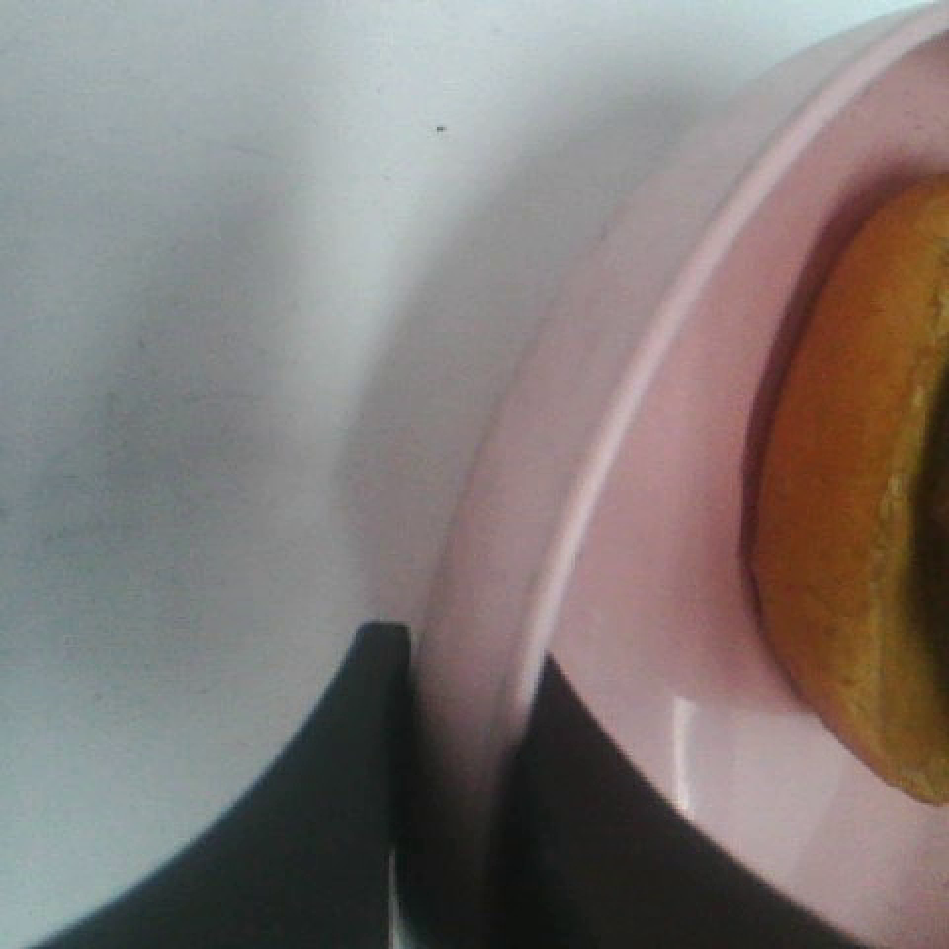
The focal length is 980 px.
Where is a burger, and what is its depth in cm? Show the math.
Position in the image: (918, 495)
Opposite edges: (890, 786), (947, 173)
Apparent span = √((947 − 890)² + (786 − 173)²) = 616 px
Physical span ≈ 9.0 cm
Depth = focal length × physical span ÷ apparent span = 980 × 9.0 ÷ 616 = 14.3 cm
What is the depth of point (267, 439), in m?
0.155
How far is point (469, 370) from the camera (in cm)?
17.6
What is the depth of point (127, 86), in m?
0.137
